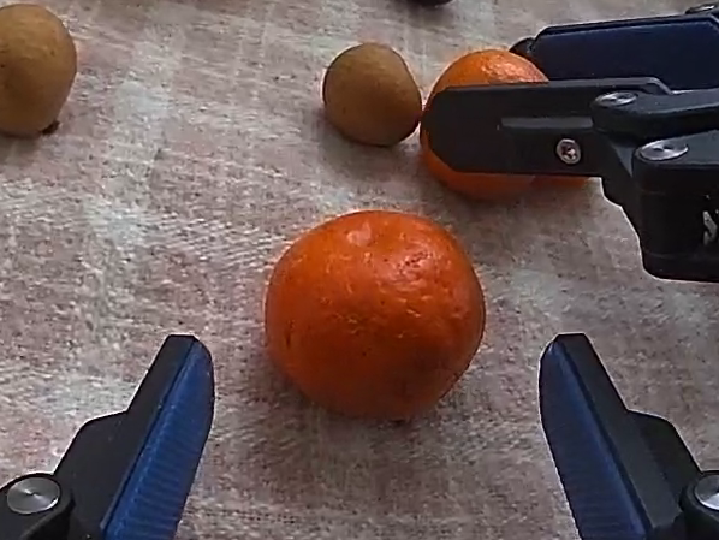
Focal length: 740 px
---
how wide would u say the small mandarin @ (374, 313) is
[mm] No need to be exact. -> 39
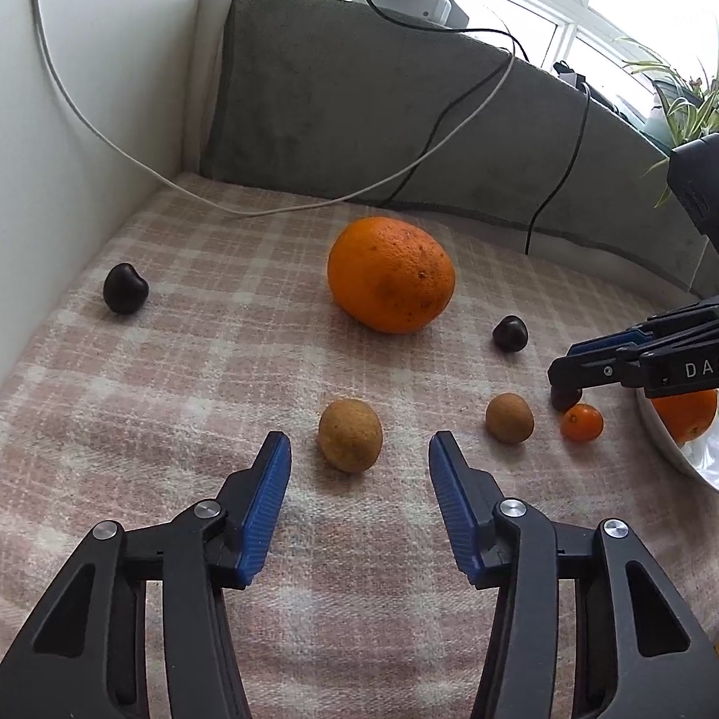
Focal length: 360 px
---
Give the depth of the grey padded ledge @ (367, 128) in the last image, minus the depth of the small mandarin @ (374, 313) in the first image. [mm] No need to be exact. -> 166
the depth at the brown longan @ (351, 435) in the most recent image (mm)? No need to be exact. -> 134
